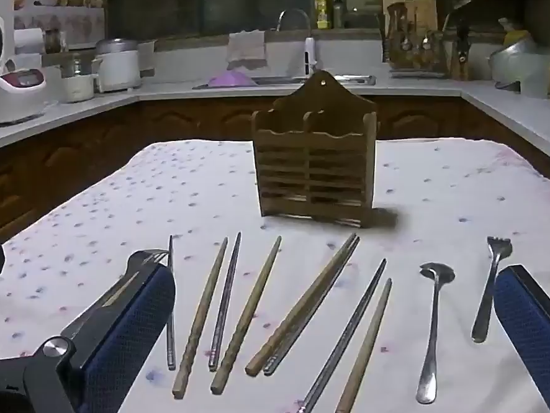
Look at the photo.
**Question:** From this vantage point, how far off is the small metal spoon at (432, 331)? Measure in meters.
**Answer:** 0.278 m, roughly.

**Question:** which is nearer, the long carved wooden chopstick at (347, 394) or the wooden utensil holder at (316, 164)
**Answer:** The long carved wooden chopstick, by the look of it.

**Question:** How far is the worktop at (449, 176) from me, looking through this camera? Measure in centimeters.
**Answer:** 62.0 cm, roughly.

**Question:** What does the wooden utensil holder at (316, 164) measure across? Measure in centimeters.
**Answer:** About 15.2 cm.

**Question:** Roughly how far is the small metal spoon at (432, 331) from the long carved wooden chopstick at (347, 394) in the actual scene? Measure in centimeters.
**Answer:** About 9.2 cm.

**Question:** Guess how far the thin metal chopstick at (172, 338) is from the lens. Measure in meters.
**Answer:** It's about 0.266 m away.

